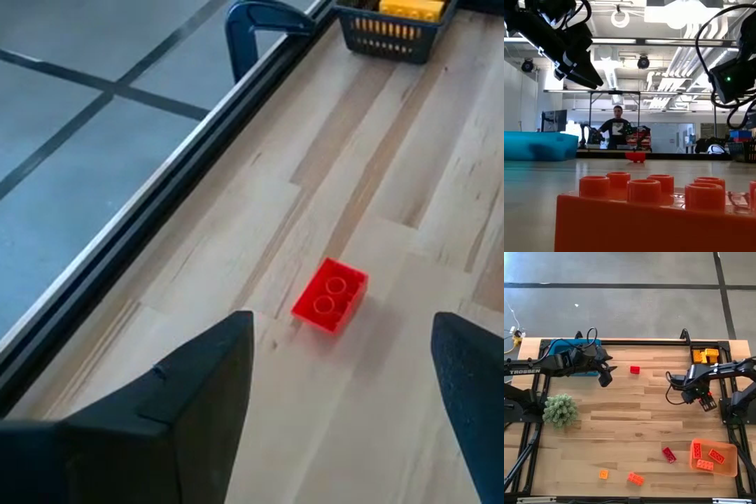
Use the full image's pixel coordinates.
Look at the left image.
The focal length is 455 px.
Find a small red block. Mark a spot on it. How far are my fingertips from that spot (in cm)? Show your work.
Where the fingertips would meet: pixel (351, 336), depth ≈ 11.0 cm
Small red block: pixel (329, 296), depth ≈ 29.2 cm
Forward = object depth - fingertip depth = 29.2 - 11.0 = 18.2 cm
Right of the fingertips ≈ 0.3 cm
Down from the fingertips ≈ 0.6 cm
Total distance = √(forward² + right² + down²) = √(18.2² + 0.3² + 0.6²) = 18.2 cm
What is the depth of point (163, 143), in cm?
177.6
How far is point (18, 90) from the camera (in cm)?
207.9
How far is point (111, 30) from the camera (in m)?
2.358
